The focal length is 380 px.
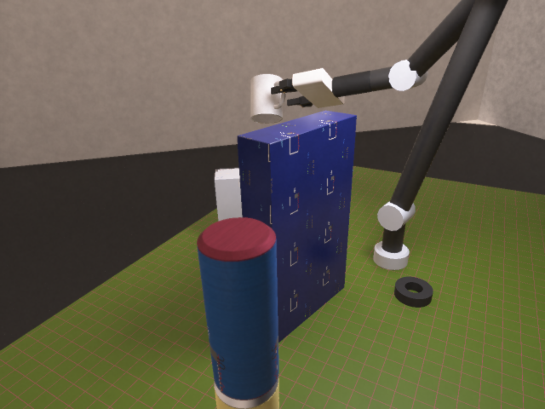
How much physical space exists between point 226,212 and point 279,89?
294mm

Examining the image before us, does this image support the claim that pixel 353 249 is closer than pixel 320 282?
No

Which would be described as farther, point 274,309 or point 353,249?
point 353,249

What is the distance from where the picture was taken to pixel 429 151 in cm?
66.4

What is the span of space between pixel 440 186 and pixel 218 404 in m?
1.062

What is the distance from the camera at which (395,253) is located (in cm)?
78.3

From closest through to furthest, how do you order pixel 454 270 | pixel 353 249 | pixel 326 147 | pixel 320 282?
pixel 326 147 < pixel 320 282 < pixel 454 270 < pixel 353 249

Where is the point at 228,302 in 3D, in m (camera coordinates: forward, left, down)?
(0.247, 0.028, 0.064)

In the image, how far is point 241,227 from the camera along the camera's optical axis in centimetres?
26.2

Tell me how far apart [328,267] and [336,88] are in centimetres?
36.8

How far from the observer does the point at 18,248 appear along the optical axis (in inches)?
88.08

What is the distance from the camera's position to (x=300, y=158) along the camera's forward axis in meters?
0.521

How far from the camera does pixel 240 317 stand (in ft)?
0.826

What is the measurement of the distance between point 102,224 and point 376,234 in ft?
6.797

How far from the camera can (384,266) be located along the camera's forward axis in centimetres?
78.8

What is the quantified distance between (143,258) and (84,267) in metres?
1.406

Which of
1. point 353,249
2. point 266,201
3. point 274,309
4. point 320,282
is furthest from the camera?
point 353,249

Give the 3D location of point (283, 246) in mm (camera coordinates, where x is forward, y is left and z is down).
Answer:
(551, -17, 61)

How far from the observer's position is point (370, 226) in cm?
96.0

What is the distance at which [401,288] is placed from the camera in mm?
706

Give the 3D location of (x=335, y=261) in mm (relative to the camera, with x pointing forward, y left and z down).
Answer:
(684, -114, 102)

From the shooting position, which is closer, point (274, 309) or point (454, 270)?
point (274, 309)

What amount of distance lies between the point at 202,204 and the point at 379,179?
171.7 cm
